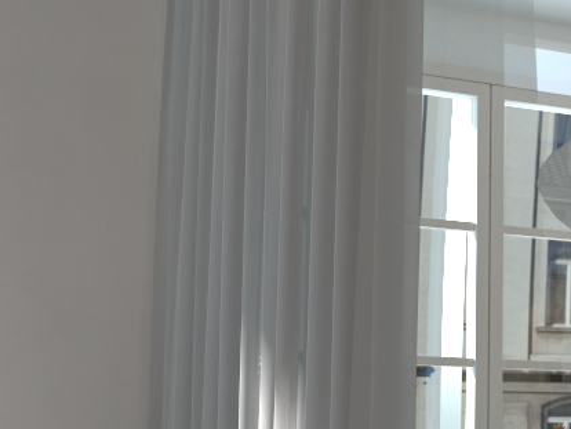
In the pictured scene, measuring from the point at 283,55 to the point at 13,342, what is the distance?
1.33m

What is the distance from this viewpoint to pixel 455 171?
5.68ft

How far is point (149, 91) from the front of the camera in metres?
3.44

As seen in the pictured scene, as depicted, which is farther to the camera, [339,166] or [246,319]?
[246,319]

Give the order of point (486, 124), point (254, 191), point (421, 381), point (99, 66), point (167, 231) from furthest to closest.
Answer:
point (99, 66)
point (167, 231)
point (254, 191)
point (421, 381)
point (486, 124)

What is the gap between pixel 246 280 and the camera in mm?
2279

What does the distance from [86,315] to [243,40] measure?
1.08 m

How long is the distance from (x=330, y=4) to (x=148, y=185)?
1.51 meters

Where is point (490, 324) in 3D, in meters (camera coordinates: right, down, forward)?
(0.27, 0.14, 1.58)

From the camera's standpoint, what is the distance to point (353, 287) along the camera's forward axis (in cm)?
179

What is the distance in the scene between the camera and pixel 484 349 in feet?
5.22

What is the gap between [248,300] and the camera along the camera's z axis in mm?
2265

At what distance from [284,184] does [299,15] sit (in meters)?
0.29

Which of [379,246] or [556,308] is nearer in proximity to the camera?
[556,308]

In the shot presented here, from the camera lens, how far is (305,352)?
2.11 m

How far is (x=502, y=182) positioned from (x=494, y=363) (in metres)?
0.24

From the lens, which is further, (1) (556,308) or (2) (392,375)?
(2) (392,375)

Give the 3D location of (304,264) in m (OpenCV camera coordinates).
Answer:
(0.03, 0.09, 2.14)

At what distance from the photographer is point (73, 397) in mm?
3238

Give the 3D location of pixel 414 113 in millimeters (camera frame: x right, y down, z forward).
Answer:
(178, -138, 1693)

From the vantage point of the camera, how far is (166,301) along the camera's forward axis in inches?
123

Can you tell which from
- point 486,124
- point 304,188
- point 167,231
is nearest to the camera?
point 486,124

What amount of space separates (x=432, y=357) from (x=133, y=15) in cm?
196
